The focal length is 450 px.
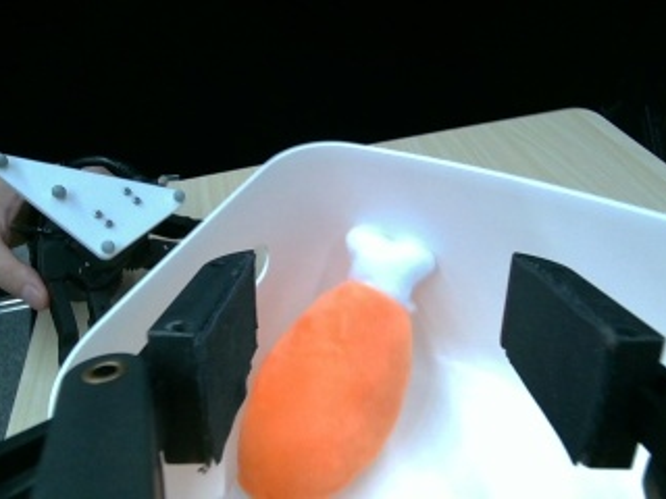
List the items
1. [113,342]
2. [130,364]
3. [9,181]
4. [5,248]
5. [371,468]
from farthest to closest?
[5,248] → [371,468] → [9,181] → [113,342] → [130,364]

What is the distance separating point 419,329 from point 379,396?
0.084 meters

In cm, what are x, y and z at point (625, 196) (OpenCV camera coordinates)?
(27.4, -5.0, 41.9)

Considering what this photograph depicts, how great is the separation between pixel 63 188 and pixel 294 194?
0.118 metres

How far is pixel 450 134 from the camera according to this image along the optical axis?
51.1cm

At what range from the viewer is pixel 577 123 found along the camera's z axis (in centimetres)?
51.0

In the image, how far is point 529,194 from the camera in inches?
8.60

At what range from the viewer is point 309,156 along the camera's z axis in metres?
0.245

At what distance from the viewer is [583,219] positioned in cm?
21.3

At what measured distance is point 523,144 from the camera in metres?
0.488

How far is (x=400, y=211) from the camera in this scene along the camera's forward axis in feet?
0.839

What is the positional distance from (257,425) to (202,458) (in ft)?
0.505

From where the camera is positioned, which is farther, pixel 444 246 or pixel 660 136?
pixel 660 136

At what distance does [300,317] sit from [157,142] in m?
0.758

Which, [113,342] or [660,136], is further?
[660,136]

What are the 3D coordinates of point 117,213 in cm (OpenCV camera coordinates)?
(-11.7, -2.0, 24.6)

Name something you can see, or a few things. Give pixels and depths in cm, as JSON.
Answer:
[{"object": "drumstick", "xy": [334, 383], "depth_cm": 22.6}]

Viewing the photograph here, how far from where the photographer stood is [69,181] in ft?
0.777
